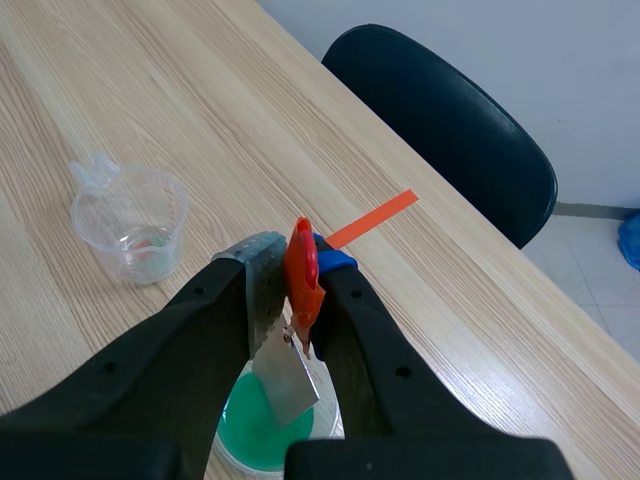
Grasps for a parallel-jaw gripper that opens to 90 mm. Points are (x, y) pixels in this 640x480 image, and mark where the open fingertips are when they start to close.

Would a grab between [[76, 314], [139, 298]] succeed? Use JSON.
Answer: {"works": false, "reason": "misses"}

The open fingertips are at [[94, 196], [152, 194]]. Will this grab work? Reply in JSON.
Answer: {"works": false, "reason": "too_narrow"}

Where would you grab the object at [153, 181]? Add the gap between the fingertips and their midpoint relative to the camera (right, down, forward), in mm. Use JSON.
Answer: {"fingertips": [[69, 224], [119, 215]], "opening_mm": 42, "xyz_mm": [-213, -16, 358]}

